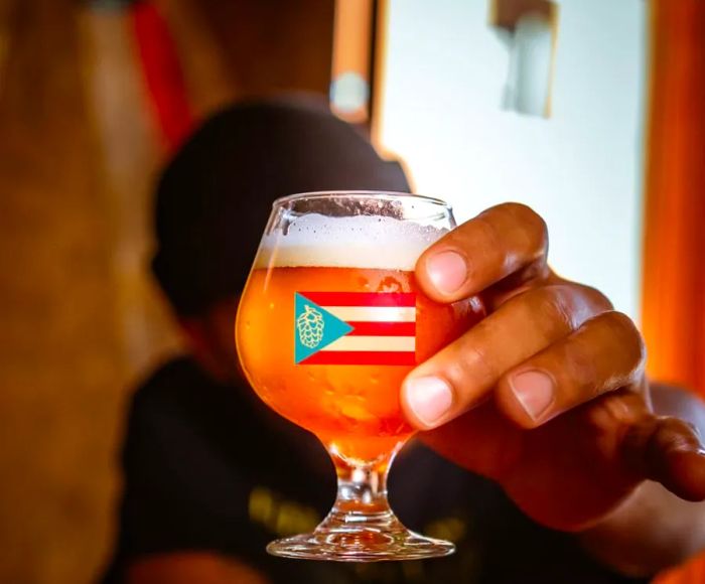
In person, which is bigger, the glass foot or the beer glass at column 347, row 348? the beer glass
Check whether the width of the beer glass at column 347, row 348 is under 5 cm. nope
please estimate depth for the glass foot ~36.5 cm
